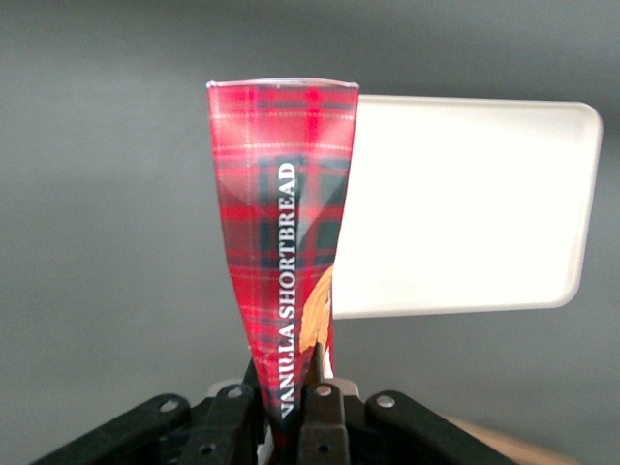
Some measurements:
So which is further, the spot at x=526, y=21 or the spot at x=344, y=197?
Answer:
spot at x=526, y=21
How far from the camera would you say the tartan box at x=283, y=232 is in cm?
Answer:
9.7
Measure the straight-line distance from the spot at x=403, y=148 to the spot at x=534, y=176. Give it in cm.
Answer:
18.1
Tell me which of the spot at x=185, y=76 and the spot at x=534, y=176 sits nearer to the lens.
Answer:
spot at x=185, y=76
